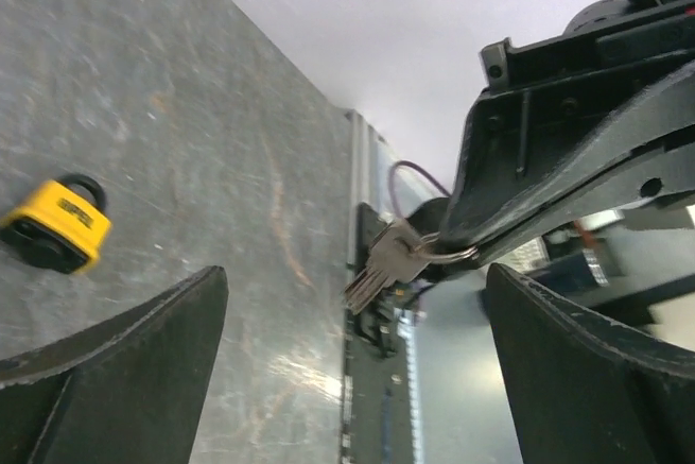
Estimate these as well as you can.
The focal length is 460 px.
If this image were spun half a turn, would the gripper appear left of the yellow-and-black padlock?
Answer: Yes.
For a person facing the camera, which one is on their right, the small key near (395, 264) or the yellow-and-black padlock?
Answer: The yellow-and-black padlock.
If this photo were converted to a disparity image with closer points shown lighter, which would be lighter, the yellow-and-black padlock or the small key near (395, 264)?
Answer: The small key.
